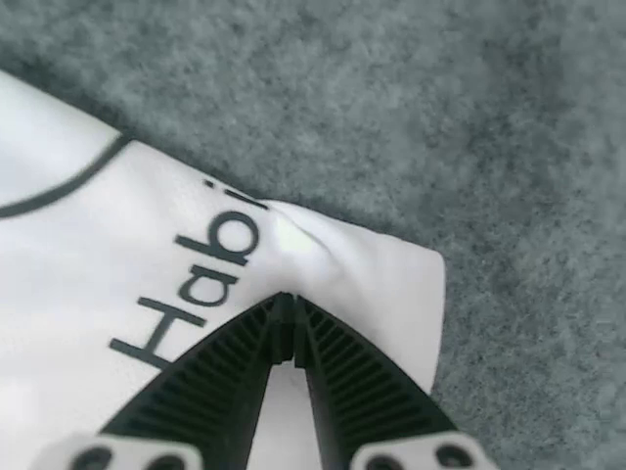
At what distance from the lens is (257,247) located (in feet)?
0.380

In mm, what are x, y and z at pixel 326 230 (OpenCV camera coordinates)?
(1, -1, 118)

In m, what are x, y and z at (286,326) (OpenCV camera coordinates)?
(-0.010, 0.024, 0.114)

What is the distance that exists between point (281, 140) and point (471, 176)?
0.185ft

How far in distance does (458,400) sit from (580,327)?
0.048 meters

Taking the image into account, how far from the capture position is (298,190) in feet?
0.390

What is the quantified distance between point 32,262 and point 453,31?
0.120 meters

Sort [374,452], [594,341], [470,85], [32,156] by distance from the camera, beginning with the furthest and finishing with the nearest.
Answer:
[594,341] → [470,85] → [32,156] → [374,452]

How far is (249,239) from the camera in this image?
116 millimetres

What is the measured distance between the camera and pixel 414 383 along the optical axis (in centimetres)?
9.3

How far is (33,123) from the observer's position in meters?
0.096

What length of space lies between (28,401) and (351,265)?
87 mm

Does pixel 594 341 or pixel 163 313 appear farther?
pixel 594 341

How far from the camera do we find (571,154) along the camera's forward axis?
13.3cm

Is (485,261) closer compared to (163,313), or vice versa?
(163,313)

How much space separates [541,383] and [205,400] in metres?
0.116

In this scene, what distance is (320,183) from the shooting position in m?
0.120

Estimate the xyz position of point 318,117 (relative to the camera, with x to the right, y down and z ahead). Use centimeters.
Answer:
(-0.1, -3.1, 11.6)

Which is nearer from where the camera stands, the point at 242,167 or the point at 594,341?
the point at 242,167

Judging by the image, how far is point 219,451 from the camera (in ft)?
0.257

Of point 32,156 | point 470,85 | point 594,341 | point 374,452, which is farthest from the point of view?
point 594,341

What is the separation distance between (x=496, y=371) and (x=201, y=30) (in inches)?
5.21

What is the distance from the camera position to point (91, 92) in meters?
0.104
